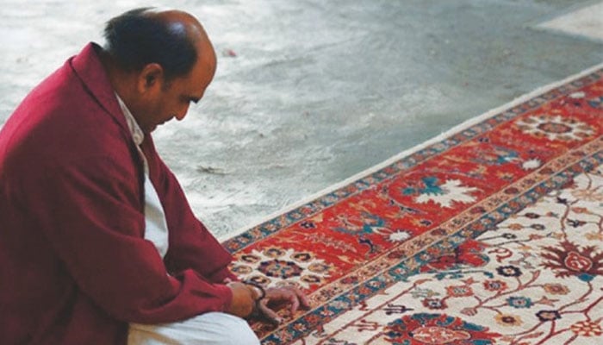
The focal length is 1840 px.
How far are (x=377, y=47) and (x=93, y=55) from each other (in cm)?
594

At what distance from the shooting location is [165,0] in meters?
11.0

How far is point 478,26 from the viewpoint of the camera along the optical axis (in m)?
10.2

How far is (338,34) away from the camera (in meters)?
9.92

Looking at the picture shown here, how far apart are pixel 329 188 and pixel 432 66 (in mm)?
2695

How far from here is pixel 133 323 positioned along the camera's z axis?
3.84 meters

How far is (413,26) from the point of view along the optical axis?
402 inches

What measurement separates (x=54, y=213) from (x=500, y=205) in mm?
2851

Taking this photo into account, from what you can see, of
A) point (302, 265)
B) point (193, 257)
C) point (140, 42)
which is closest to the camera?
point (140, 42)

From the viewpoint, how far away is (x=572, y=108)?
785cm

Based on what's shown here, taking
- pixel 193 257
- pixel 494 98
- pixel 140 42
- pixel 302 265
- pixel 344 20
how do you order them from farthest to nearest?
pixel 344 20 > pixel 494 98 > pixel 302 265 > pixel 193 257 > pixel 140 42

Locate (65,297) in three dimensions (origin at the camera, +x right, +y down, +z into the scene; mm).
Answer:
(-477, 252, 3717)

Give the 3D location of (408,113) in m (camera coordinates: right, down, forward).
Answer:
(0.46, -0.25, 7.85)

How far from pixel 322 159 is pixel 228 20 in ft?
11.5

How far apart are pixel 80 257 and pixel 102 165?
19 centimetres

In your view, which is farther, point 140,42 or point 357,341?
point 357,341

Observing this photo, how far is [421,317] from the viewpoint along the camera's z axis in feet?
16.2

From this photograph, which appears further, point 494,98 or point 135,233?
point 494,98

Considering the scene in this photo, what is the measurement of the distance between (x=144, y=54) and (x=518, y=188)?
304 centimetres

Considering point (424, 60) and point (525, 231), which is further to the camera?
point (424, 60)

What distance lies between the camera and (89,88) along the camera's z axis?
11.8 ft

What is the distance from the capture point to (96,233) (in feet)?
11.7

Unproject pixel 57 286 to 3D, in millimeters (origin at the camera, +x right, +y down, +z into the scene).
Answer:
(-493, 231, 3711)
